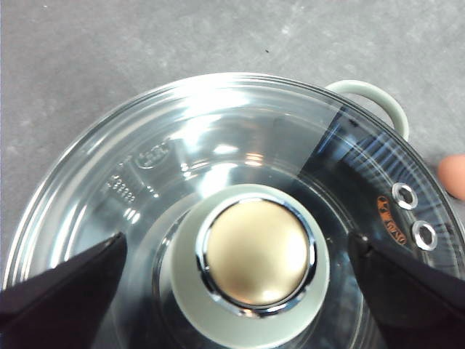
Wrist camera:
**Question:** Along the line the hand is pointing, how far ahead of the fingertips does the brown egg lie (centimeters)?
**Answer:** Roughly 18.9 centimeters.

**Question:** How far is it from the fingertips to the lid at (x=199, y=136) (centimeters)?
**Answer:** Roughly 11.6 centimeters.

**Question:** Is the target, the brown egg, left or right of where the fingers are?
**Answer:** Right.

